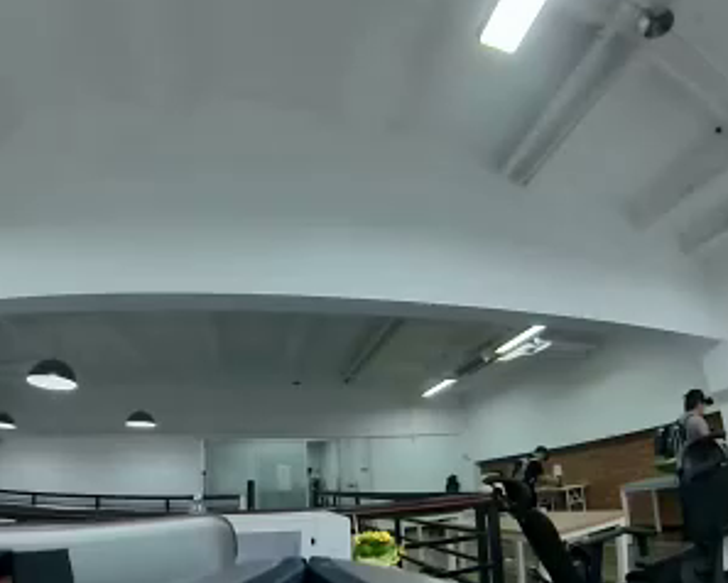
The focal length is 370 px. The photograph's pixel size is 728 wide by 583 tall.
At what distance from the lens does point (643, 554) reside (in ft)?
4.74

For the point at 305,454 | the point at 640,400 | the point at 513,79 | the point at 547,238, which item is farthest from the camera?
the point at 305,454

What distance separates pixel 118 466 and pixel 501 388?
637.6 centimetres

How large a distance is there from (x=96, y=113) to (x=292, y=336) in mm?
3285

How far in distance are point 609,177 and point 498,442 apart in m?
4.48

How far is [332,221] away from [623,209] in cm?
301.6

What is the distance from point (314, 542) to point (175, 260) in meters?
1.68

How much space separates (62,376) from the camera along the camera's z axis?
2.77 m

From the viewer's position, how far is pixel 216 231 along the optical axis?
2.11 m

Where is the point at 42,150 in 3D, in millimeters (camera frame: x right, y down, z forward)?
(-2122, -1105, 2025)

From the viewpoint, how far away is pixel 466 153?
121.12 inches

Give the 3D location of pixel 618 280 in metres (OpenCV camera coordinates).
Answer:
(2.179, -0.182, 2.973)

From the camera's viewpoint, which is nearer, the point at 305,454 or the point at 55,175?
the point at 55,175

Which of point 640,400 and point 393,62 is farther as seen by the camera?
point 640,400

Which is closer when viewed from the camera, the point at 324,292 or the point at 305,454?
the point at 324,292

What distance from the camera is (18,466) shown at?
3.81 metres

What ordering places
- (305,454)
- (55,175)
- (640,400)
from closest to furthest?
(55,175), (640,400), (305,454)

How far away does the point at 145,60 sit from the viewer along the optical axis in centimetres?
203.6

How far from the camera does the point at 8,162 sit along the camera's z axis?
6.312 feet

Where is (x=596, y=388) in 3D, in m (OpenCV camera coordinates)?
(3.226, 1.173, 4.622)

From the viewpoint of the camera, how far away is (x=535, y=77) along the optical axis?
247.8cm

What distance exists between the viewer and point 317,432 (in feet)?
17.69

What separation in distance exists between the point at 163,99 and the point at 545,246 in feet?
9.65
